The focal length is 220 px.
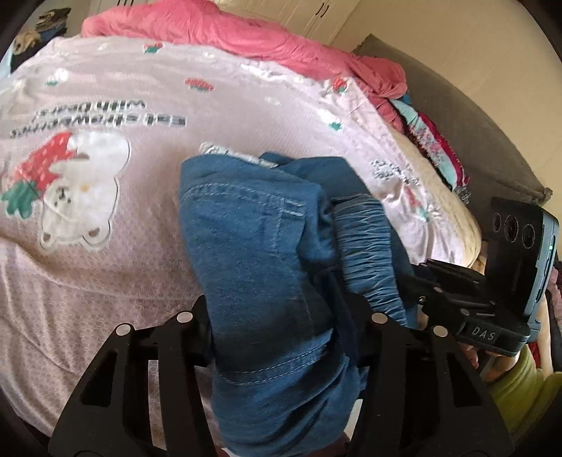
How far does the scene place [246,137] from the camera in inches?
10.57

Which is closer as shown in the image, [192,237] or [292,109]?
[192,237]

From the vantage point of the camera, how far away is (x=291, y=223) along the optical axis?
0.392 feet

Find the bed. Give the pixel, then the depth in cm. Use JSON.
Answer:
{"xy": [105, 267], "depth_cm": 10.6}

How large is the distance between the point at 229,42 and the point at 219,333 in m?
0.83

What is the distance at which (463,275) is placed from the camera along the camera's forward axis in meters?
0.14

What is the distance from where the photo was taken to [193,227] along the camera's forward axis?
10.4 cm

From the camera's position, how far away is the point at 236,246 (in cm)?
10.4

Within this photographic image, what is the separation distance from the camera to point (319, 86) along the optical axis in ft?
1.96

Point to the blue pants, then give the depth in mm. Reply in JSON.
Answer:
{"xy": [260, 253], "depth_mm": 106}

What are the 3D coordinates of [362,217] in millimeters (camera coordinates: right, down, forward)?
(49, -4, 124)

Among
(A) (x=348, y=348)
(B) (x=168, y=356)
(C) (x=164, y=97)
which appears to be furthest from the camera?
(C) (x=164, y=97)

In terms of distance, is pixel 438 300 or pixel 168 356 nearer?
pixel 168 356

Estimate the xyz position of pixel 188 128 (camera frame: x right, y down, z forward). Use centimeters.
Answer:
(-11.2, -11.5, 22.7)

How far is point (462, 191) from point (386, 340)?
1387 mm

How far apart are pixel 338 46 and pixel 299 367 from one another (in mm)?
3212

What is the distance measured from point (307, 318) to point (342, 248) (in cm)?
4.5

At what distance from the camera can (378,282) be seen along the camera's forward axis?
10.9 cm

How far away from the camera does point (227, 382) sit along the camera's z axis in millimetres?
70
